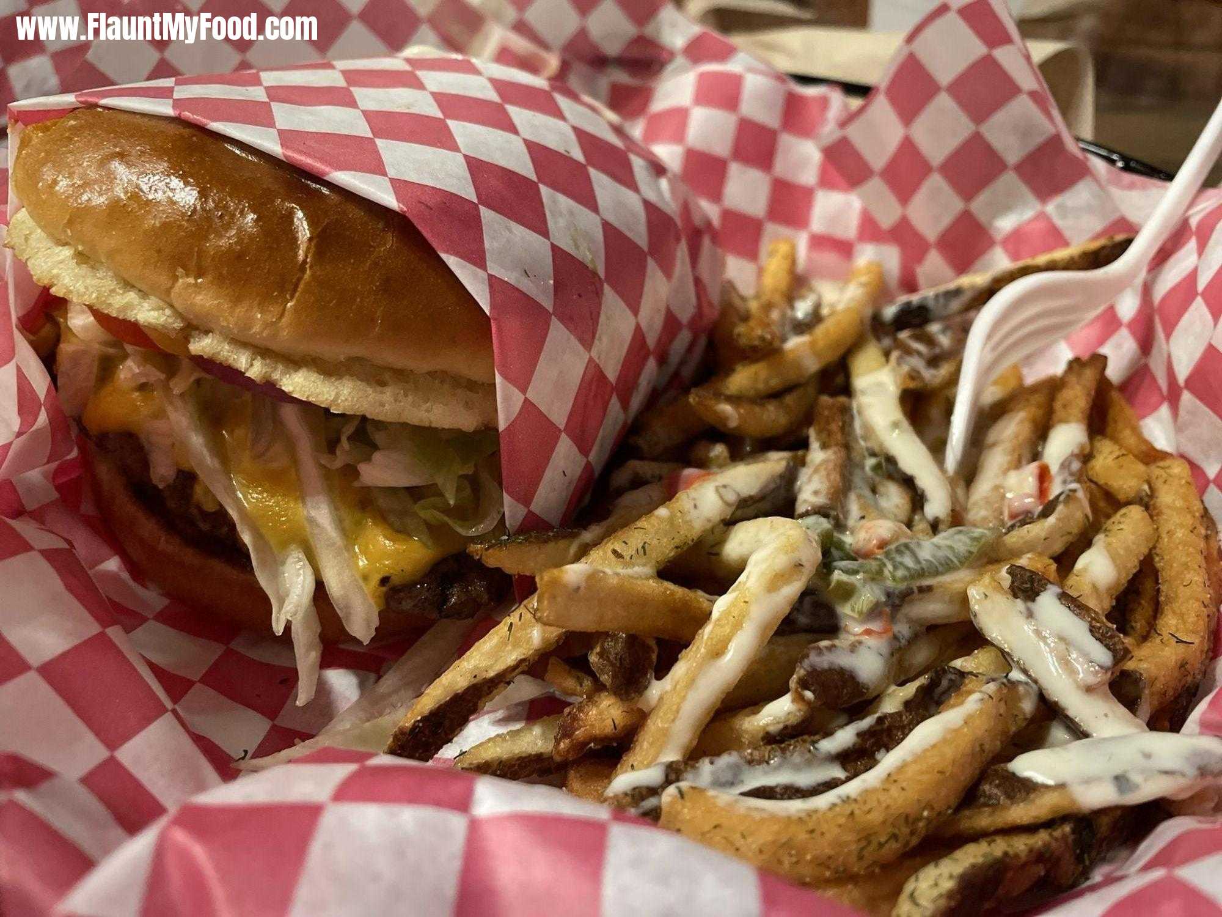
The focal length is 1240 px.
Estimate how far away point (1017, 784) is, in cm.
18.9
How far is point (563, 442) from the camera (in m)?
0.237
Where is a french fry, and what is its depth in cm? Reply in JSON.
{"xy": [544, 638], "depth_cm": 20.4}
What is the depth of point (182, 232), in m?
0.213
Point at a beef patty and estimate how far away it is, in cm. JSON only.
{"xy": [225, 543], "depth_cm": 24.7}
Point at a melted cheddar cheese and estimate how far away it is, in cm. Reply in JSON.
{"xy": [278, 491], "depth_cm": 23.6}
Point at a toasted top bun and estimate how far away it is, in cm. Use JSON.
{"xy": [256, 360], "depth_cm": 21.8}
